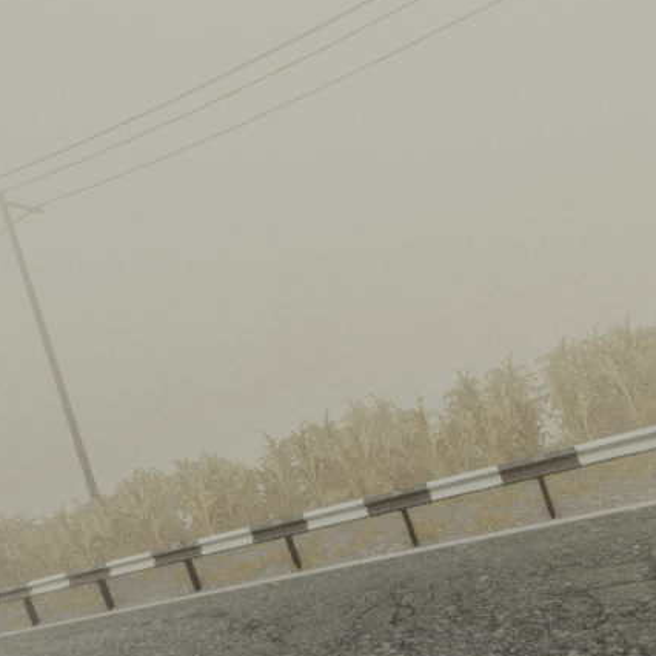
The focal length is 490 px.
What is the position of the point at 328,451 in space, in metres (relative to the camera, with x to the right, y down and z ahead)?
(0.00, 3.03, 11.55)

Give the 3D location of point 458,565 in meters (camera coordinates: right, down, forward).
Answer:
(1.65, 3.07, 6.12)

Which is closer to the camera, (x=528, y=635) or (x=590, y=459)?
(x=528, y=635)

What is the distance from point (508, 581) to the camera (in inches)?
213

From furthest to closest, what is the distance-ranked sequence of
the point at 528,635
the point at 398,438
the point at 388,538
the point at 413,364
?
1. the point at 413,364
2. the point at 398,438
3. the point at 388,538
4. the point at 528,635

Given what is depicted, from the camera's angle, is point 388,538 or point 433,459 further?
point 433,459

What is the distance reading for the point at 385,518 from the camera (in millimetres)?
9009

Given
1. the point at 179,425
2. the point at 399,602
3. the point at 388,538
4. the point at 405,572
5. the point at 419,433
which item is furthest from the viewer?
the point at 179,425

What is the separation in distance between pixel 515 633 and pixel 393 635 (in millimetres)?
1247

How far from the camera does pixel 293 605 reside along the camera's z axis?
6.34 metres

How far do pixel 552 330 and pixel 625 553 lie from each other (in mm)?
30039

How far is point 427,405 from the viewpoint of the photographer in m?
20.6

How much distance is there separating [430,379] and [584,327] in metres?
8.82

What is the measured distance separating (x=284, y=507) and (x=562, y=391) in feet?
19.6

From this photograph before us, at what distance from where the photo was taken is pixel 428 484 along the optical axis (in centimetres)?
714

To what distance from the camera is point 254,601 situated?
685 cm

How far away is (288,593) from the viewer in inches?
267

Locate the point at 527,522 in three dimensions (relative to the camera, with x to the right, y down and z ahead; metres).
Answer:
(2.86, 2.86, 7.07)

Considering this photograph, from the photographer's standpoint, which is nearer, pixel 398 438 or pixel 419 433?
pixel 419 433
